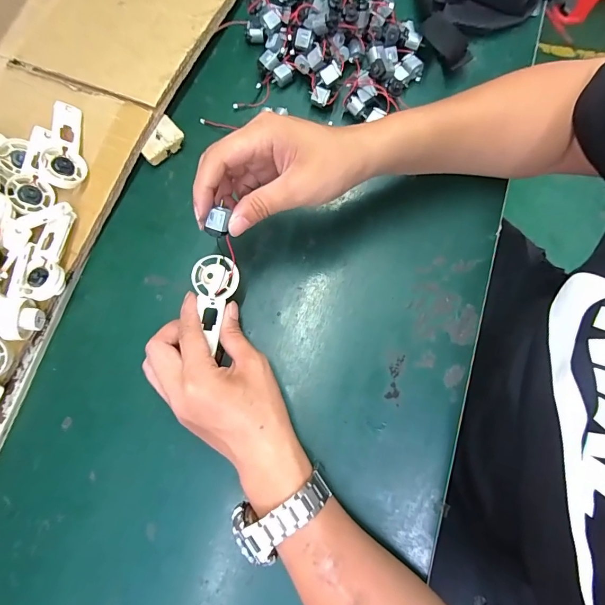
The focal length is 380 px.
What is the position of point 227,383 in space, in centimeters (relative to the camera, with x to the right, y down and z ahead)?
(-5.7, 6.2, 28.6)

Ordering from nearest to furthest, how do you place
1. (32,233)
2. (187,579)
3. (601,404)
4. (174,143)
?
(601,404) < (187,579) < (32,233) < (174,143)

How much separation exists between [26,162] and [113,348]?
208 mm

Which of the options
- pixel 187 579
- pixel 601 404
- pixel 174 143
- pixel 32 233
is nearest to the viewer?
pixel 601 404

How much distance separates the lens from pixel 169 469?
1.129ft

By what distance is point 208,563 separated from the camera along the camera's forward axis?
12.81 inches

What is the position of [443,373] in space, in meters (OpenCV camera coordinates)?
(0.132, 0.067, 0.354)

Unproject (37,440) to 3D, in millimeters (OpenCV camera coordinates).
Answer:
(-246, 128, 352)

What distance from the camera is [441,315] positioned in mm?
367

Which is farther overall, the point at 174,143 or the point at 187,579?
the point at 174,143

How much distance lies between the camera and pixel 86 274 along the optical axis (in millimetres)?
386

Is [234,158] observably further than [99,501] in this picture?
No

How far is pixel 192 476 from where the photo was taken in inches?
13.44

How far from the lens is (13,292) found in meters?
0.35

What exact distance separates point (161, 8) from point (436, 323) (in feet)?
1.55

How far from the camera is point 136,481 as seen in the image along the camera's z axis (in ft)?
1.12

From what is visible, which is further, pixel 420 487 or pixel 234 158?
pixel 420 487

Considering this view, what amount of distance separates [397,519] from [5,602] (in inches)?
13.40

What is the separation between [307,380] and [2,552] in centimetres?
30.3

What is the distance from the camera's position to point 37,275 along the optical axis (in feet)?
1.14

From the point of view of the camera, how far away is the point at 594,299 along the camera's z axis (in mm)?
275

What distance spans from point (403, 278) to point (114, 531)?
1.148 feet

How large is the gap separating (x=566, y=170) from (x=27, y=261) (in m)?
0.53
